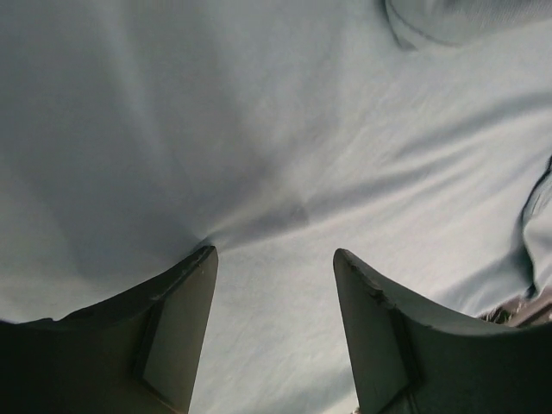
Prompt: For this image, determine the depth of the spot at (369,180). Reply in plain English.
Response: Along the camera's viewing axis, the spot at (369,180) is 179 millimeters out.

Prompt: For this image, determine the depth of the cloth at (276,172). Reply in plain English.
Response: Along the camera's viewing axis, the cloth at (276,172) is 147 millimeters out.

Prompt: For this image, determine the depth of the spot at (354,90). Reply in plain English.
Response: Along the camera's viewing axis, the spot at (354,90) is 143 millimeters out.

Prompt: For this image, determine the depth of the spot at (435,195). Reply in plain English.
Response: Along the camera's viewing axis, the spot at (435,195) is 218 millimeters out.

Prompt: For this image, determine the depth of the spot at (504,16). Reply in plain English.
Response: Along the camera's viewing axis, the spot at (504,16) is 161 millimeters out.

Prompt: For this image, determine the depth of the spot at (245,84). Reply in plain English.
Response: Along the camera's viewing axis, the spot at (245,84) is 119 millimeters out.

